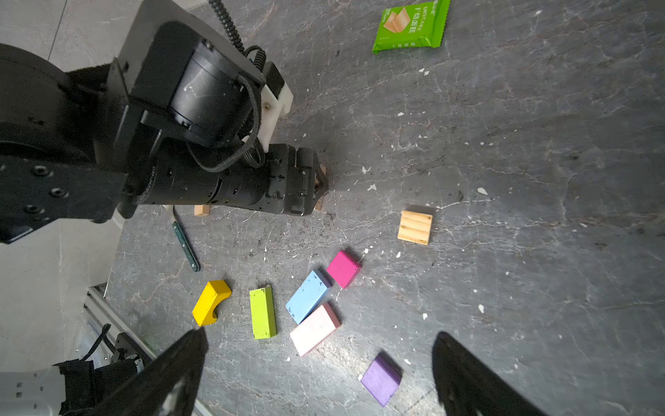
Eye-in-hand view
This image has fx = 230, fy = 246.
1. Taking the green snack packet at (x=412, y=26) as zero, is the gripper's sideways error toward the camera's left or right? Answer in JSON.
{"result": "left"}
2. A scanner reads this picture one horizontal line at a time, beginning with the top line. Which of the purple block at (x=382, y=379) or the small tan cube at (x=416, y=223) does it reach first? Answer in JSON.
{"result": "the small tan cube"}
